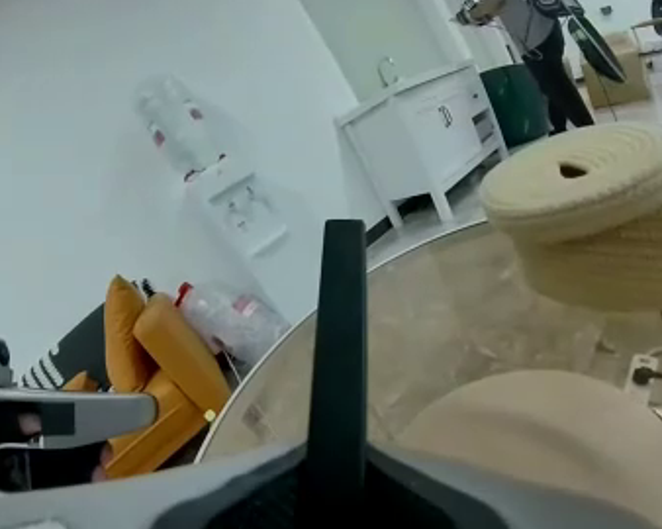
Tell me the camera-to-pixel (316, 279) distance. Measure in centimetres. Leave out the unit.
145.2
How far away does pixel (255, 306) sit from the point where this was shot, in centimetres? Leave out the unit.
129.4
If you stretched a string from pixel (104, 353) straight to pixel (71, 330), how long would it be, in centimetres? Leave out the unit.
26.4
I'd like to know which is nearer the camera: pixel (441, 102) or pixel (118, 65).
pixel (118, 65)
